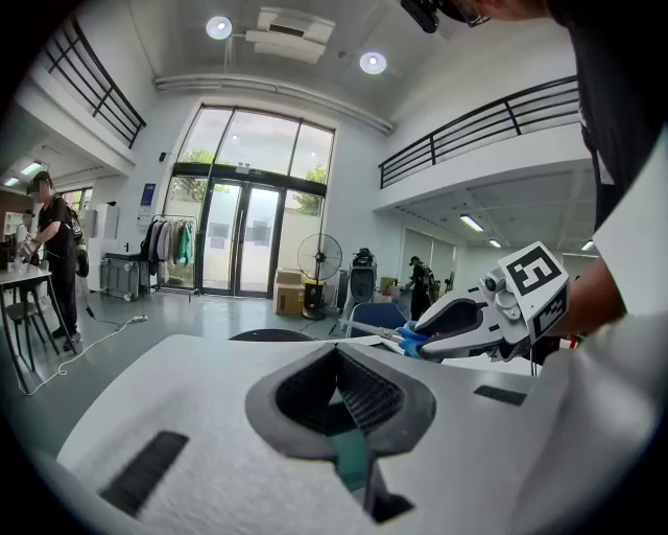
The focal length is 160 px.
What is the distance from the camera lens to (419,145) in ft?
9.484

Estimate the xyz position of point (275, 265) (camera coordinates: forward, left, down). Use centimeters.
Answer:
(350.4, 136.4, 3.5)

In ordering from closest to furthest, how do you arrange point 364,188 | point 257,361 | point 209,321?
point 257,361 < point 209,321 < point 364,188

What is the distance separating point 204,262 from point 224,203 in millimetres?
1416

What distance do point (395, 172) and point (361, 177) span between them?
90.2 centimetres

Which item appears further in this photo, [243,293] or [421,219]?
[421,219]

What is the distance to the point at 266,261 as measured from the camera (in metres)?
3.469

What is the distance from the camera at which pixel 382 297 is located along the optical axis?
3.552 meters

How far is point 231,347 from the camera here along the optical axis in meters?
0.388

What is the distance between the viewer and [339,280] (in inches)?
126.70

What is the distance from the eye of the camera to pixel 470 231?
4.564 metres

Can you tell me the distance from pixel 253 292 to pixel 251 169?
9.380 ft

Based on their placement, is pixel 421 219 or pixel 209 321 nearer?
pixel 209 321

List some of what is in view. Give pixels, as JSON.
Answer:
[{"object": "scissors", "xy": [401, 338]}]

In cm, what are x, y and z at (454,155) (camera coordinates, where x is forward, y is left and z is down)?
(213.9, -223.8, -203.3)

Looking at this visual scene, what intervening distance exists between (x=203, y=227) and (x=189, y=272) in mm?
1068

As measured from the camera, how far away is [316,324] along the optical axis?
252.9 centimetres

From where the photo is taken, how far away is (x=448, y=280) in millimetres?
5084
